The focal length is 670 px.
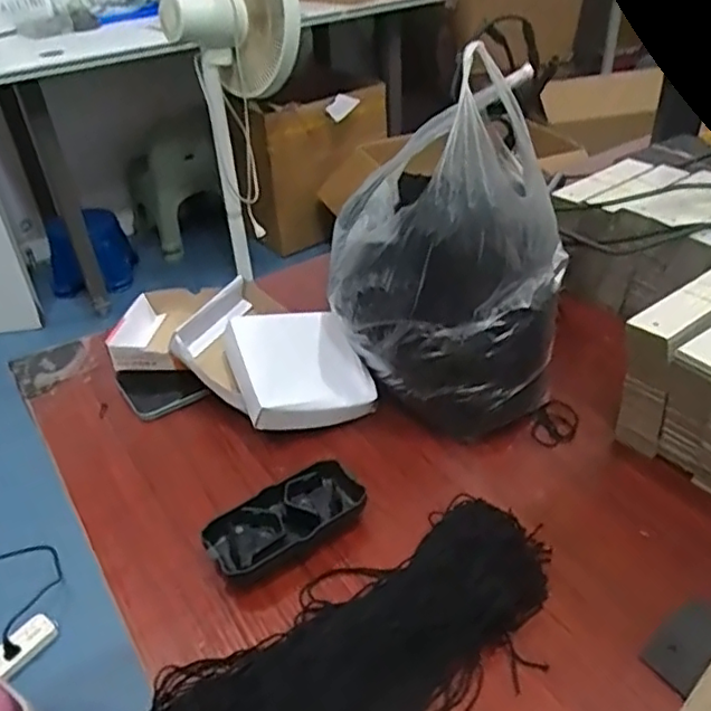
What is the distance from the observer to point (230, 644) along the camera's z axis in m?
0.409

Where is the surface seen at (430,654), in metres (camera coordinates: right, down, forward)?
(0.043, 0.169, 0.381)

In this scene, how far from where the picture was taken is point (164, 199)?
227.1 cm

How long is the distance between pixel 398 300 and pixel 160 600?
0.848 feet

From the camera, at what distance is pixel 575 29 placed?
8.175 feet

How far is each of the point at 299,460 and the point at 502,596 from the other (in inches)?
7.57

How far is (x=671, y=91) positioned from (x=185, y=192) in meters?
1.679

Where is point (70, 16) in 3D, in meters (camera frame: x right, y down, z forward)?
(-0.803, -0.958, 1.902)

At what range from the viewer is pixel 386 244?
466mm

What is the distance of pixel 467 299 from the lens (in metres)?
0.474

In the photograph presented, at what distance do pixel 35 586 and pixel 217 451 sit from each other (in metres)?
1.022

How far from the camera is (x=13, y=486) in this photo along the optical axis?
1.423 meters

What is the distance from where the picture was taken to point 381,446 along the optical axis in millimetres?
538

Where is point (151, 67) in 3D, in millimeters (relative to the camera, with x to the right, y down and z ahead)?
(-537, -757, 1772)

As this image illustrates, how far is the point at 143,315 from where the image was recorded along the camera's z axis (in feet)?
2.157

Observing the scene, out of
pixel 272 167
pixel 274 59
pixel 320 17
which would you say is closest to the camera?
pixel 274 59

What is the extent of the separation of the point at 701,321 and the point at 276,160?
1.814 m

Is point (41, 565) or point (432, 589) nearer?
point (432, 589)

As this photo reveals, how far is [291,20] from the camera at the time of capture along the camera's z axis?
145.5 centimetres

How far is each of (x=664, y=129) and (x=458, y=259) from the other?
0.634m

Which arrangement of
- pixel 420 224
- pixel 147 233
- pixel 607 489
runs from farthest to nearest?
pixel 147 233, pixel 607 489, pixel 420 224

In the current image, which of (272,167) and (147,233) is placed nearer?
(272,167)

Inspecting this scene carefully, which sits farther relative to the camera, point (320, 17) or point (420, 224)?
point (320, 17)
